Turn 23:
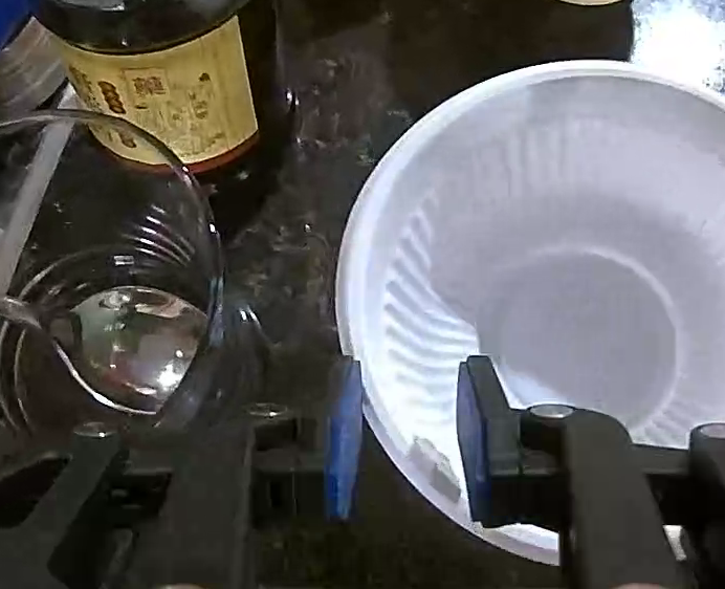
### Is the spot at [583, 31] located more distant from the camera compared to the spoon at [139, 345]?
Yes

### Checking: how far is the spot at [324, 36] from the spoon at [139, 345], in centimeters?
14.3 cm

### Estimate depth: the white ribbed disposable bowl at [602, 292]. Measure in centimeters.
21.5 cm

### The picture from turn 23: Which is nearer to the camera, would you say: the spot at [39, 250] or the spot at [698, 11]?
The spot at [39, 250]

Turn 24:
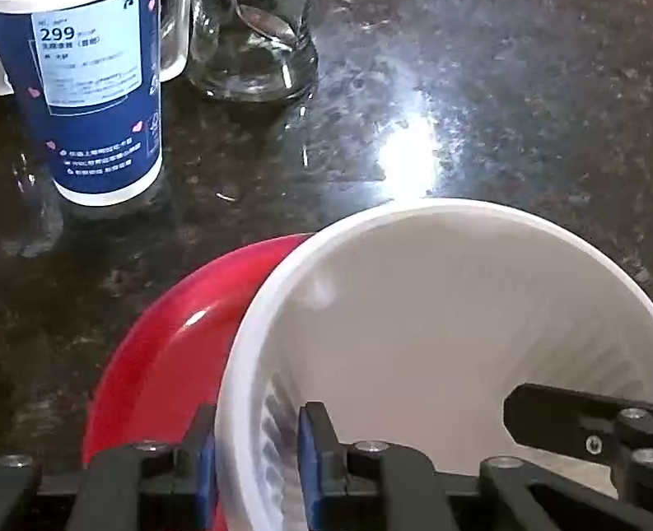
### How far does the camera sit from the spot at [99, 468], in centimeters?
8.8 cm

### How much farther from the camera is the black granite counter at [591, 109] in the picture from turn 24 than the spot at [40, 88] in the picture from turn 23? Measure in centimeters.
16.8 cm

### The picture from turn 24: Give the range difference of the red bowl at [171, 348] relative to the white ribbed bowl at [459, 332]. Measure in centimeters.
4.1 cm

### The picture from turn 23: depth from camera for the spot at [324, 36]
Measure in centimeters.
28.2 cm

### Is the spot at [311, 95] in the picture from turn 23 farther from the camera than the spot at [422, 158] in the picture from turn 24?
No

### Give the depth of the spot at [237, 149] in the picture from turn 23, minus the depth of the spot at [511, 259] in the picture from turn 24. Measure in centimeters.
4.5 cm

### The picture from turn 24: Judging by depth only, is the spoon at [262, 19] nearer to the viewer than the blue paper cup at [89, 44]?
No

